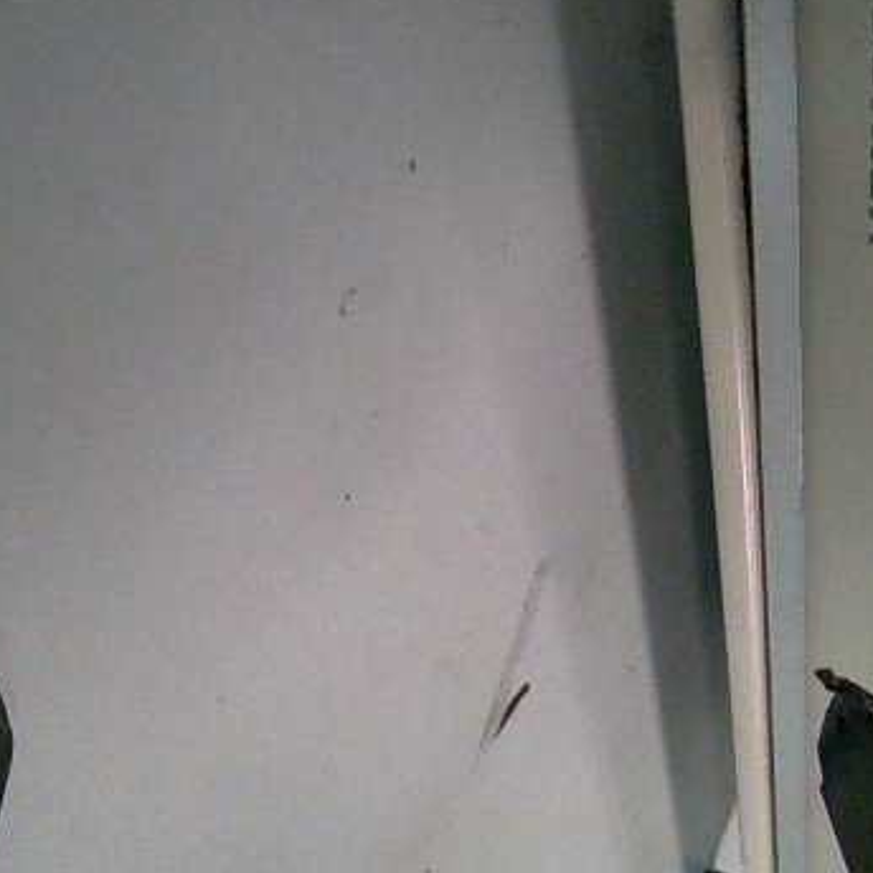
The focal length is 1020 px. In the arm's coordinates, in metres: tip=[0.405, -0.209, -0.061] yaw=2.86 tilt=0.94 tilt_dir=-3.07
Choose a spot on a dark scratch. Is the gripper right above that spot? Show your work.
Dark scratch: pixel (513, 701)
Where the gripper would land: (196, 633)
Offset right in the image ≈ 0.084 m
Offset up in the image ≈ -0.040 m
Image right, in the arm's axes = (cos(yaw), sin(yaw)) = (cos(2.86), sin(2.86)) = (-0.961, 0.278)
Image up, in the arm's axes = (-sin(yaw), cos(yaw)) = (-0.278, -0.961)
Move = offset right · image right + offset up · image up = 0.084 · (-0.961, 0.278) + (-0.040) · (-0.278, -0.961) = (-0.070, 0.062) m
Target = tip + move = (0.405, -0.209) + (-0.070, 0.062) = (0.335, -0.147) m
Length of the move = √((-0.070)² + 0.062²) = 0.094 m
Lined up (within 0.02 m)? 0.094 ≥ 0.02, so no
